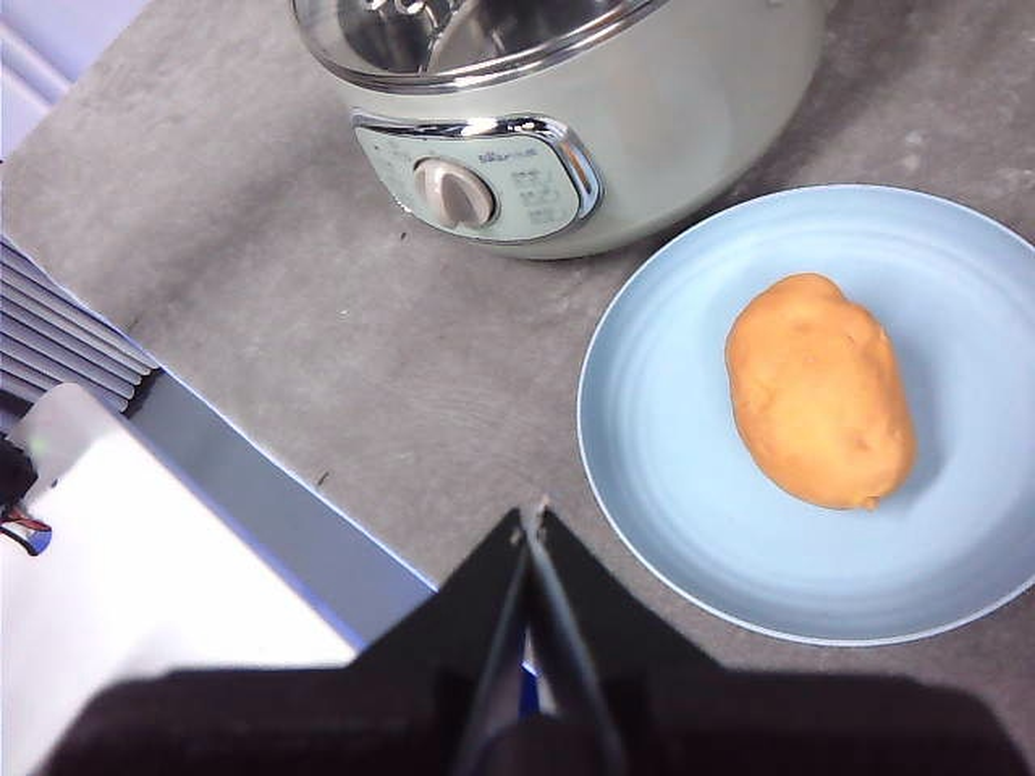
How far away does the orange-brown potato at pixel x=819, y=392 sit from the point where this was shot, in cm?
25.8 cm, roughly.
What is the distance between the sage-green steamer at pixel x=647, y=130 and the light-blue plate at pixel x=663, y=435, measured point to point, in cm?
About 13.3 cm, straight-line.
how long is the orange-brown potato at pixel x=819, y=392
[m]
About 0.092 m, I think.
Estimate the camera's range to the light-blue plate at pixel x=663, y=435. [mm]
Its depth is about 332 mm.
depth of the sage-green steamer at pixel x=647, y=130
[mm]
About 305 mm from the camera.
